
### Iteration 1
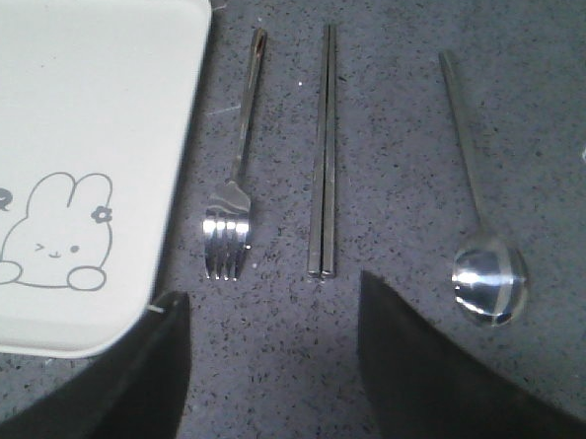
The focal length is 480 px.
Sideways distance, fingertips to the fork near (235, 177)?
Left by 23 mm.
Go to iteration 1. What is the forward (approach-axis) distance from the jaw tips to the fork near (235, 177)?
168 mm.

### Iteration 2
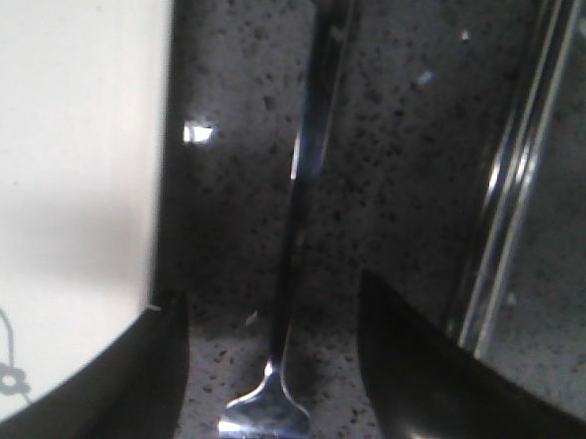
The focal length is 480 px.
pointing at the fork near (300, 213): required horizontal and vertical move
Right by 5 mm, up by 22 mm.
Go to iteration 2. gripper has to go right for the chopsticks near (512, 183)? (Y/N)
Y.
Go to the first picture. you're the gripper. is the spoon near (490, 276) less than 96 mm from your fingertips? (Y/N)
N.
